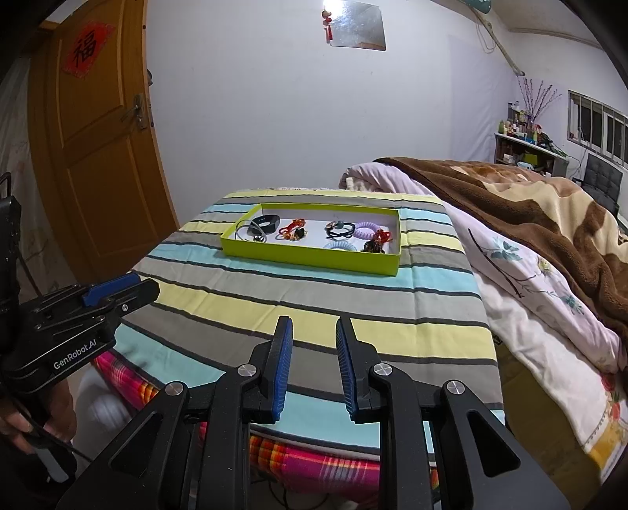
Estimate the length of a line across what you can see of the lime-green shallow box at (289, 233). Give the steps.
Physical span ≈ 29.6 cm
Edges: (228, 228), (400, 242)
Span in pixels = √((400 − 228)² + (242 − 228)²) = 173 px
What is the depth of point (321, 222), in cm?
46.0
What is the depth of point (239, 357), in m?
0.23
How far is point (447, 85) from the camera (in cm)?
126.5
